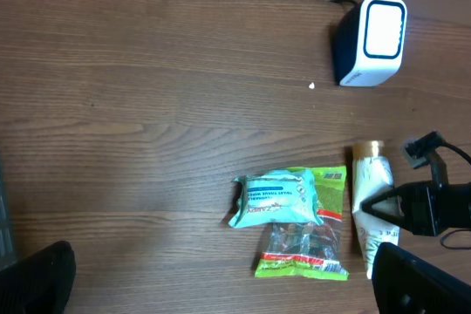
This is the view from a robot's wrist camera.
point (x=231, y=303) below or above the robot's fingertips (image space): Below.
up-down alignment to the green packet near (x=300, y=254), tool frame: Down by 0.231 m.
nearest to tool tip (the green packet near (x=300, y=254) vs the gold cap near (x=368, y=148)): The green packet.
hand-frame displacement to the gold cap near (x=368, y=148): Right by 0.236 m / down by 0.112 m / forward by 0.339 m.
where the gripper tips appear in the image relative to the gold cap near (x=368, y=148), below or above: Below.
